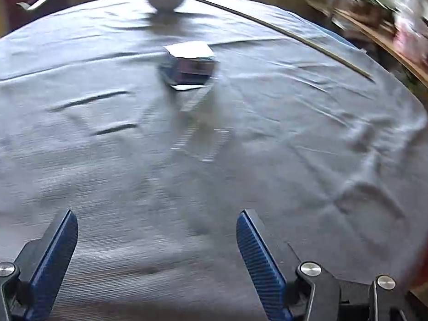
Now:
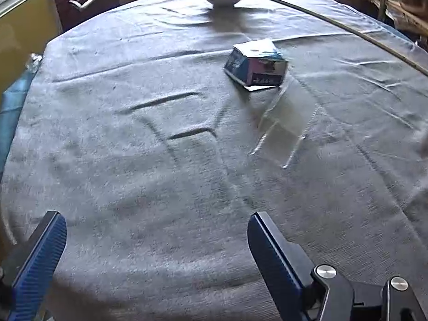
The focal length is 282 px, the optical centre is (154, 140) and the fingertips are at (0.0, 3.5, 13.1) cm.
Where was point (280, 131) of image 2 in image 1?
[204, 127]
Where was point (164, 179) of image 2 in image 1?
[88, 172]
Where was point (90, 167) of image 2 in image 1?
[20, 161]
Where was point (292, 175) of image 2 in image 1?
[212, 169]
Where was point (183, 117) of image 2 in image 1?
[111, 114]
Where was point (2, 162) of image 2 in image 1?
out of view
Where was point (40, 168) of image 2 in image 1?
out of view
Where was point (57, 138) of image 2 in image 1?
out of view
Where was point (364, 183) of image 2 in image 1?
[289, 176]
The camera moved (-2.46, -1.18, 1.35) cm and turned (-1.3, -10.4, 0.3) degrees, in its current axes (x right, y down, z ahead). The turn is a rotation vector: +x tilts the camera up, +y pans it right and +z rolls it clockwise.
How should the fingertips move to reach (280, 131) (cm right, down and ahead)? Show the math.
Same point in image 1: (204, 127)
Lens distortion: too large to triangulate
Depth by eye ~ 29.1 cm
Right of the camera ~ 14.0 cm
Down from the camera ~ -1.1 cm
Offset = (right, down, depth) - fingertips = (14.0, -1.1, 29.1) - (0.0, 3.5, 13.1) = (14.0, -4.6, 16.0) cm
Between the fingers? no
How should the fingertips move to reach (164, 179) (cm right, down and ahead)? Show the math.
Same point in image 1: (88, 172)
Lens distortion: too large to triangulate
Depth by eye ~ 26.7 cm
Right of the camera = (x - centre x) * depth / focal length = (164 - 154) * 26.7 / 282 = 0.9 cm
Down from the camera = (y - centre y) * depth / focal length = (179 - 140) * 26.7 / 282 = 3.7 cm
Offset = (right, down, depth) - fingertips = (0.9, 3.7, 26.7) - (0.0, 3.5, 13.1) = (0.9, 0.2, 13.6) cm
Between the fingers? no
